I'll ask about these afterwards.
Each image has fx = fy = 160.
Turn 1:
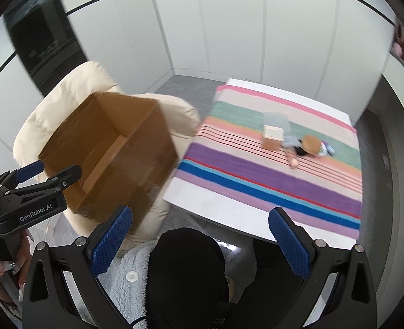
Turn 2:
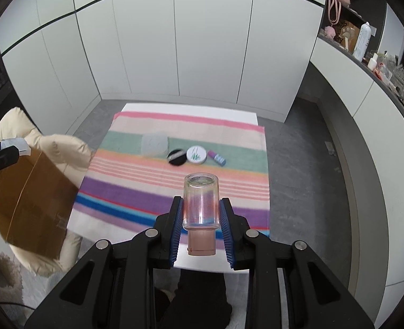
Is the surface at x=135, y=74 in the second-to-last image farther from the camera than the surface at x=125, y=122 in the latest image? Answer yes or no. Yes
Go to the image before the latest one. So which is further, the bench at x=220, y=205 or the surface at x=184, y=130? The surface at x=184, y=130
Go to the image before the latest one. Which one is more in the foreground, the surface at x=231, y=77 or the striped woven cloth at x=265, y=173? The striped woven cloth at x=265, y=173
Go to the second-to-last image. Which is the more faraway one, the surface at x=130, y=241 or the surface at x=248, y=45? The surface at x=248, y=45
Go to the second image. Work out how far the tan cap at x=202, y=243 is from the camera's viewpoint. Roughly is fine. 0.11 m
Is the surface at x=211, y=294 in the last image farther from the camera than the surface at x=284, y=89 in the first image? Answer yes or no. No
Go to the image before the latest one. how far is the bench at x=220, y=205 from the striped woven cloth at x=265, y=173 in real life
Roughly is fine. 0.14 m
